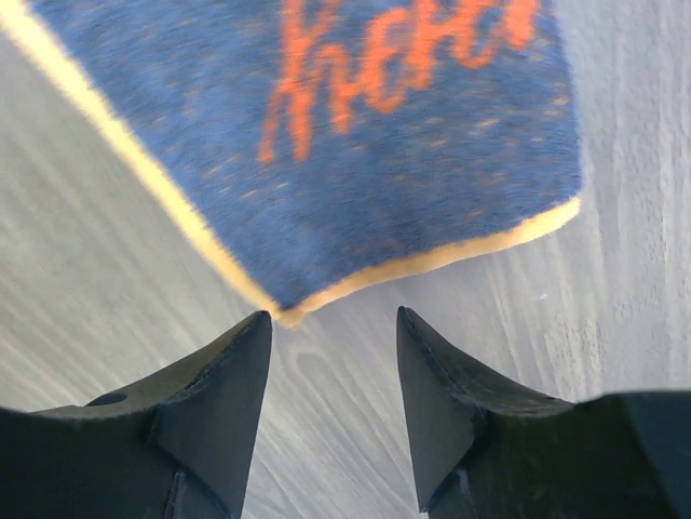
When the surface at column 217, row 274 and the surface at column 351, row 410 are compared by distance to the camera, the closer is the surface at column 217, row 274.
The distance between the camera and the surface at column 354, row 344 comes out to 193 mm.
The surface at column 137, row 311 sits 182 mm from the camera.
From the lens, the surface at column 265, row 111 is about 134 mm away.
The camera is separated from the surface at column 258, row 245 by 160 mm.
